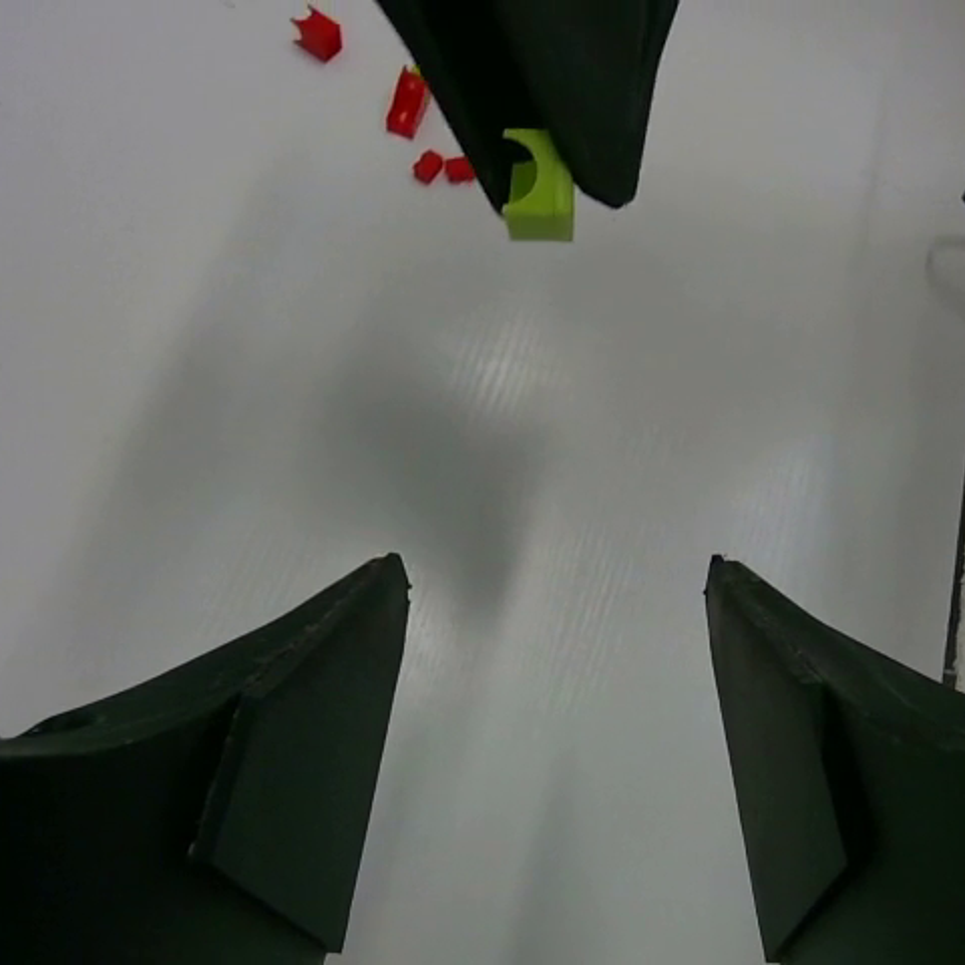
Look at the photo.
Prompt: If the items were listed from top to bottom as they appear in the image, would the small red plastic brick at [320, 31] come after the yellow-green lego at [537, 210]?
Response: no

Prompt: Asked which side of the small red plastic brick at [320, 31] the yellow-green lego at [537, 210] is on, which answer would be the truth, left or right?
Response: right

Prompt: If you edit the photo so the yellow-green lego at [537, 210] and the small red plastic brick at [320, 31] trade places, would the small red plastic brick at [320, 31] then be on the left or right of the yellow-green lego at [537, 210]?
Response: right

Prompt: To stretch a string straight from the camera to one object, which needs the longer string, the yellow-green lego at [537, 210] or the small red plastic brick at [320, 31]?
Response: the small red plastic brick

